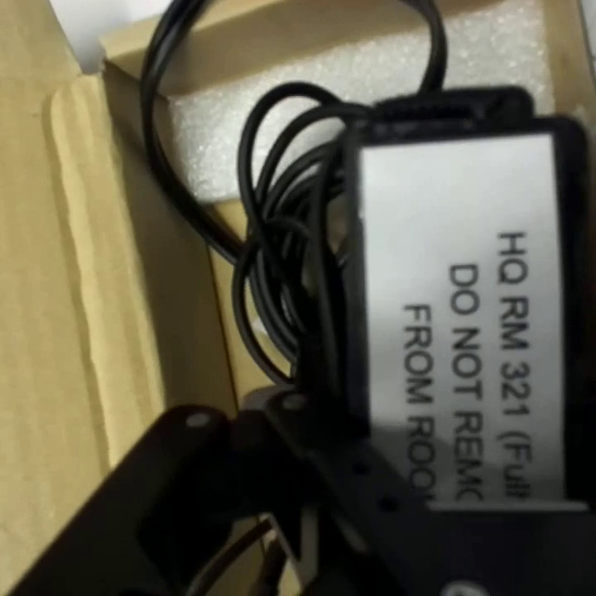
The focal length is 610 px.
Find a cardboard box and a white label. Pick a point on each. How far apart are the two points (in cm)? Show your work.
Cardboard box: pixel (1, 286), depth ≈ 15.4 cm
White label: pixel (457, 195), depth ≈ 11.2 cm
Gap in the image plane ≈ 10.7 cm
Depth gap = 15.4 − 11.2 = 4.2 cm
Straight-line distance = √(gap in the image plane² + depth gap²) = √(10.7² + 4.2²) = 11.5 cm
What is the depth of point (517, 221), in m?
0.111
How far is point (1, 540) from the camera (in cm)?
15.1
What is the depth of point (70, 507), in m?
0.155
